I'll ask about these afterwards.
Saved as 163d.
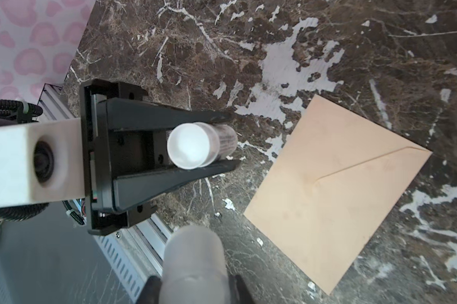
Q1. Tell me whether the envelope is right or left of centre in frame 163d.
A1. right

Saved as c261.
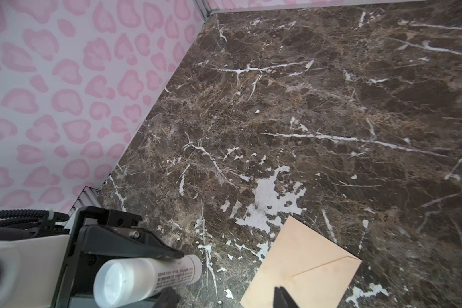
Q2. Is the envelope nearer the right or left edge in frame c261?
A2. right

